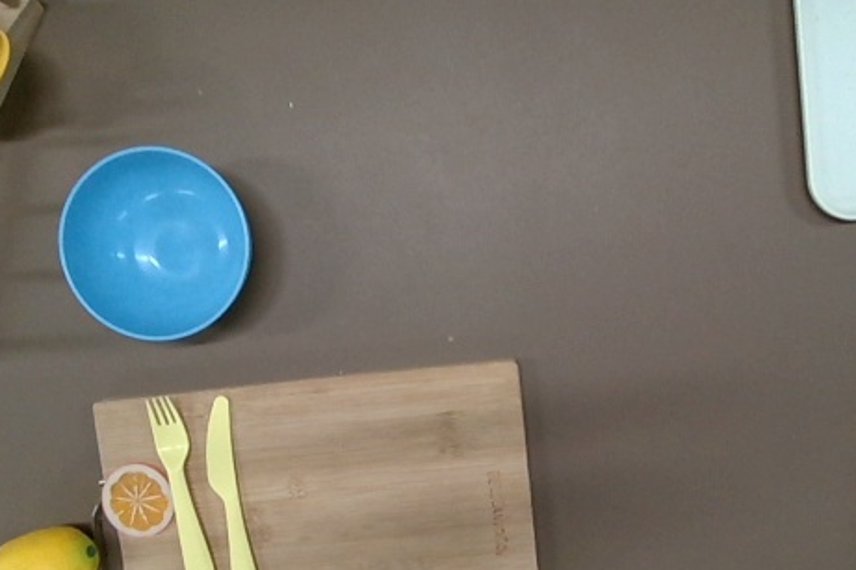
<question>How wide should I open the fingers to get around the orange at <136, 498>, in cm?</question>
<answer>5.4 centimetres.</answer>
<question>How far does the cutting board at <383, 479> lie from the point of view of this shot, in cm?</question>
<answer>55.6 centimetres.</answer>
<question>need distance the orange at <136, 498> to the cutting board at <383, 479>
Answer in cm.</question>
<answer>19.3 centimetres.</answer>
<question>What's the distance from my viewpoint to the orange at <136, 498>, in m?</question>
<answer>0.556 metres.</answer>
